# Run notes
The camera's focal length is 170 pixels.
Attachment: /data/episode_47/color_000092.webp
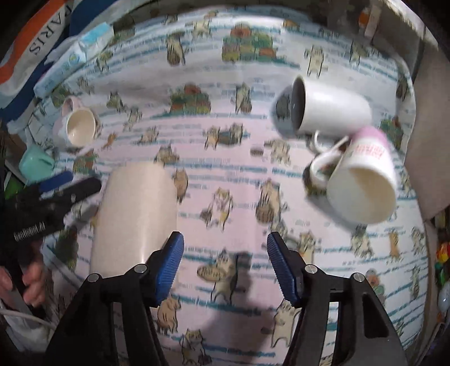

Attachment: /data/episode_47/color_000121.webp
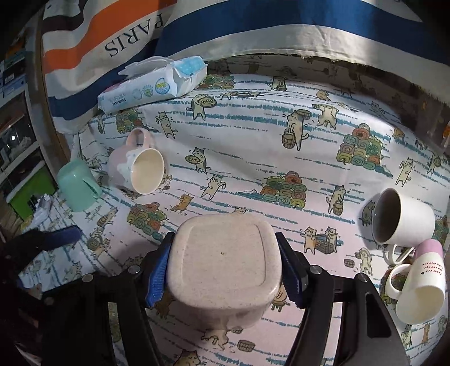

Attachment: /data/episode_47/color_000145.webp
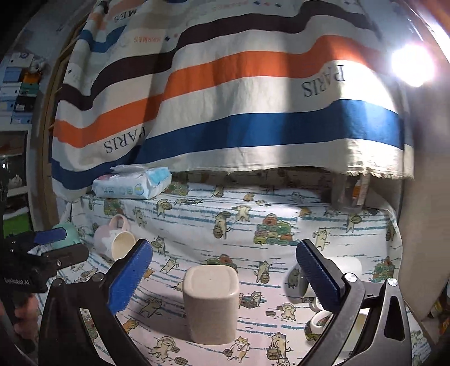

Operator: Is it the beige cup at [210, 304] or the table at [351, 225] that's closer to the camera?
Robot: the beige cup
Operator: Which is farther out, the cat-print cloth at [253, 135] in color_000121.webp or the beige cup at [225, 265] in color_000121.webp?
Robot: the cat-print cloth
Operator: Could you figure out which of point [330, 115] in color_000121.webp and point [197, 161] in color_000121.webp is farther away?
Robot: point [197, 161] in color_000121.webp
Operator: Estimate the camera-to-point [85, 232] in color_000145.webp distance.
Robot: about 43.6 cm
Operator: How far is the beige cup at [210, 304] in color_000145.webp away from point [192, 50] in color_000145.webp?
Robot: about 46.4 cm
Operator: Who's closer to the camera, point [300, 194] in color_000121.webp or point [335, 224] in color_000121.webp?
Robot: point [335, 224] in color_000121.webp
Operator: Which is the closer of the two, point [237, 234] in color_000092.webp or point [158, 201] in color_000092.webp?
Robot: point [158, 201] in color_000092.webp
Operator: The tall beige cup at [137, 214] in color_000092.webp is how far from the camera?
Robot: about 11.5 cm
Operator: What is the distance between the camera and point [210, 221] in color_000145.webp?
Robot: about 32.8 cm
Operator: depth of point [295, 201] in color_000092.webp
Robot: about 17.8 cm
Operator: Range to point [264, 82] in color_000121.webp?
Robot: about 24.8 cm
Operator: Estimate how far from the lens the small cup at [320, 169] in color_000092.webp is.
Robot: about 19.3 cm
